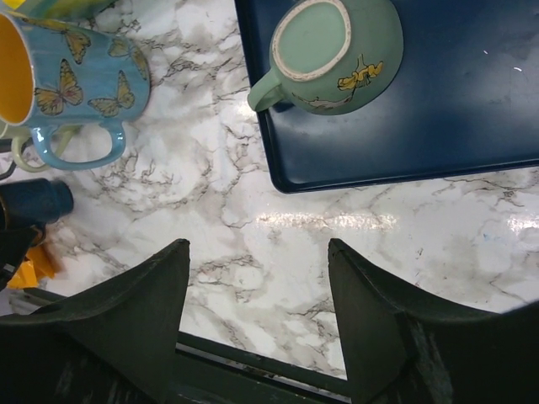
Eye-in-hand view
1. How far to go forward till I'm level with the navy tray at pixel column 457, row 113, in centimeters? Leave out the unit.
10.5
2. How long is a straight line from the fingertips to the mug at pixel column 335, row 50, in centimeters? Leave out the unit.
12.2
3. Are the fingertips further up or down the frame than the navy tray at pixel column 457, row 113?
down
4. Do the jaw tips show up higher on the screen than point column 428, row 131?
no
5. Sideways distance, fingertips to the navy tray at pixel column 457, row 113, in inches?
right by 5.2
